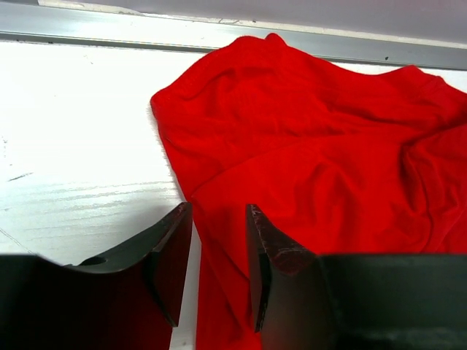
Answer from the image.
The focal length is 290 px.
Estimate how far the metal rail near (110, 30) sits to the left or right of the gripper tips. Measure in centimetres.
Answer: left by 7.5
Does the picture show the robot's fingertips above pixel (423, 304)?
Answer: yes
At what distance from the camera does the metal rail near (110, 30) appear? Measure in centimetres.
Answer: 19.2
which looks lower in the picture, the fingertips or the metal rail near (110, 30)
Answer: the fingertips
